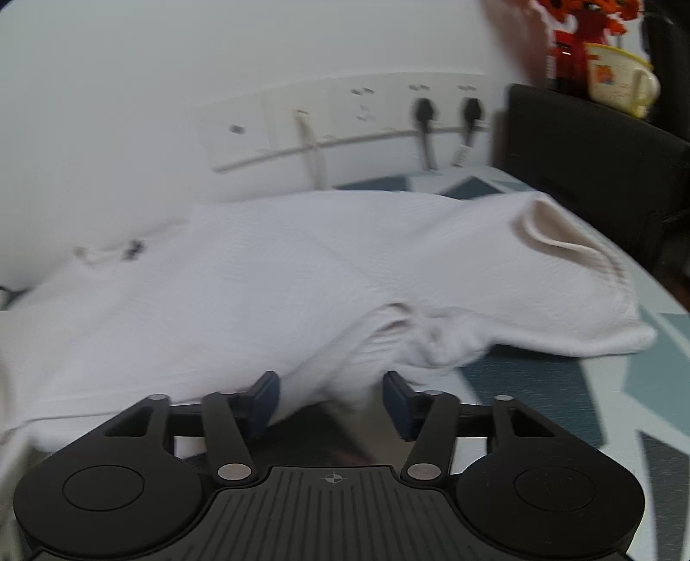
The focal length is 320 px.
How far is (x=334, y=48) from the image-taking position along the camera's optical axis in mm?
335

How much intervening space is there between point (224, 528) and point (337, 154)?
1.506ft

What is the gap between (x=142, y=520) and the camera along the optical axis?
0.127 ft

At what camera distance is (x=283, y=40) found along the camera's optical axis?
1.034 ft

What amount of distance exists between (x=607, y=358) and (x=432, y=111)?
40.7 cm

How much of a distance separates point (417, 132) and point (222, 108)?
28.0 centimetres

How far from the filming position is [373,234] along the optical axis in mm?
300

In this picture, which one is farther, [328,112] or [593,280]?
[328,112]

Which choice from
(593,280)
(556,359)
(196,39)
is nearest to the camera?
(556,359)

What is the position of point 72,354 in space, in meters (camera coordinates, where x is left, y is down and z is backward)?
(0.243, 0.050, -0.230)

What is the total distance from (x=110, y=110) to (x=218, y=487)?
18.89 inches

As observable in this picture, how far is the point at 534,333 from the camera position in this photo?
0.167m

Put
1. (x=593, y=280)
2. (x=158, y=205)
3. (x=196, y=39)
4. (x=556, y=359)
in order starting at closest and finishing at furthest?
(x=556, y=359) → (x=593, y=280) → (x=196, y=39) → (x=158, y=205)

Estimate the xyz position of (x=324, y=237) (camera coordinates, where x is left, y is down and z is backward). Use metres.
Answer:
(0.007, -0.060, -0.305)

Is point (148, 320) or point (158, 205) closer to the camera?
point (148, 320)

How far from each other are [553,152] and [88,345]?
1.933 ft

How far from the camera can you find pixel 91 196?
0.369 metres

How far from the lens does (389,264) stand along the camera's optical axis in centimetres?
26.5

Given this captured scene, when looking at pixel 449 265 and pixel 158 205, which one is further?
pixel 158 205

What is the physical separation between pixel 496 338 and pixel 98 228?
530mm

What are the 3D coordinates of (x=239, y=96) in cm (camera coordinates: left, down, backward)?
(12.0, -26.8, -35.1)

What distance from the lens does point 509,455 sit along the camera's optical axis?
5.8 cm

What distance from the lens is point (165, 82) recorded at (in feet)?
1.021
